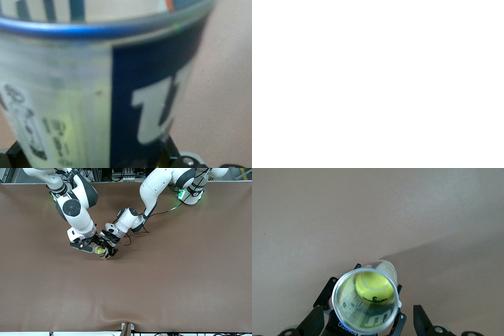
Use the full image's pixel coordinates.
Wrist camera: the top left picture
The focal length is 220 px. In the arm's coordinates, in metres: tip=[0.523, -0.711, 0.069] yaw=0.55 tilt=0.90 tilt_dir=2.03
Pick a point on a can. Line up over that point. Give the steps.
Can: pixel (98, 62)
Where the gripper would land: (98, 140)
Error right in the picture ≈ -0.004 m
Error up in the picture ≈ -0.015 m, ignoring height (the point only appears above the landing spot because of the viewpoint)
Picture right, in the arm's axes = (cos(yaw), sin(yaw)) = (cos(0.55), sin(0.55)) = (0.853, 0.523)
Picture up, in the arm's axes = (-sin(yaw), cos(yaw)) = (-0.523, 0.853)
Move = error right × picture right + error up × picture up = -0.004 × (0.853, 0.523) + (-0.015) × (-0.523, 0.853) = (0.004, -0.015) m
Goal = tip + move = (0.523, -0.711) + (0.004, -0.015) = (0.527, -0.726) m
Length of the move = √(0.004² + (-0.015)²) = 0.016 m
Lined up to begin with (within 0.02 m)? 0.016 < 0.02, so yes
